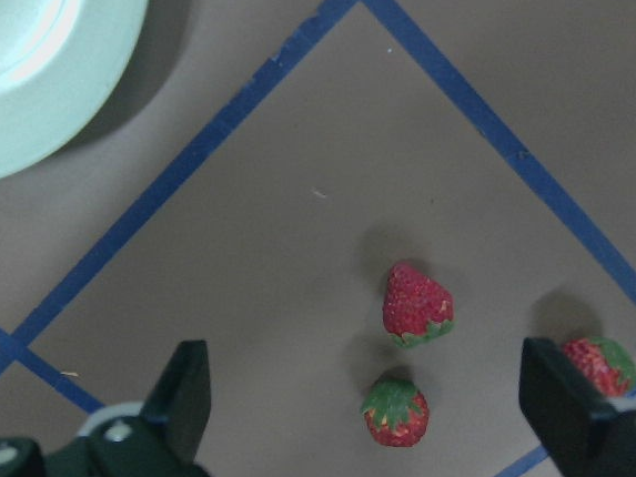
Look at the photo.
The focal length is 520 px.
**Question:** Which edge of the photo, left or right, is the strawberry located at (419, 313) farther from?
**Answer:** Left

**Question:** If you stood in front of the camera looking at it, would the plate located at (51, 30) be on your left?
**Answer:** No

